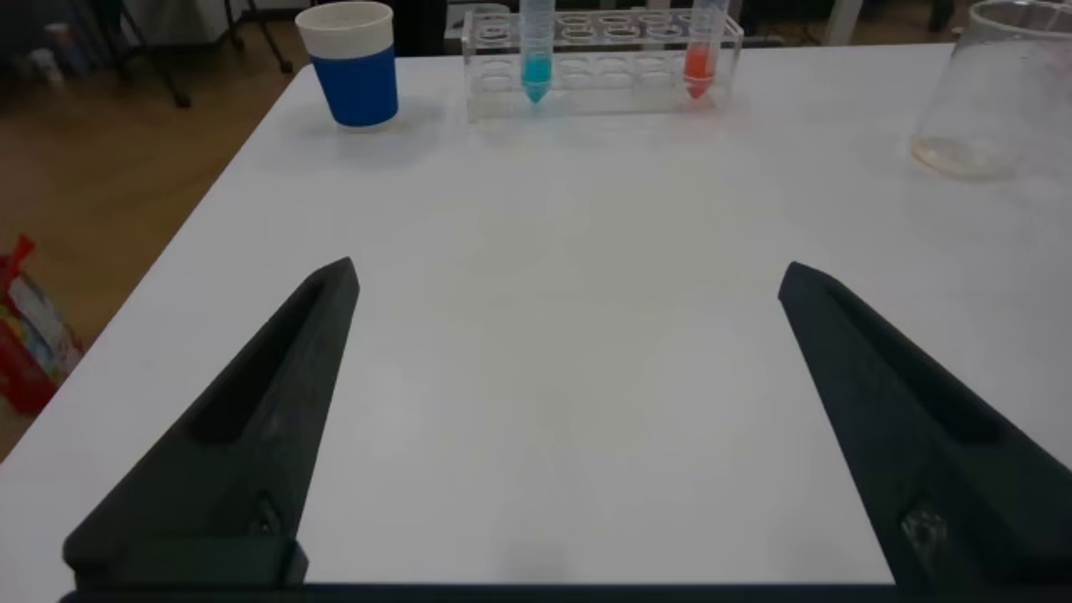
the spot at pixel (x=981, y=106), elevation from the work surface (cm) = 6
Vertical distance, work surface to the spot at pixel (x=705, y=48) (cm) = 6
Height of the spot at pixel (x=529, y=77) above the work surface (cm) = 4
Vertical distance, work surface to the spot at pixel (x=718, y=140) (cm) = 0
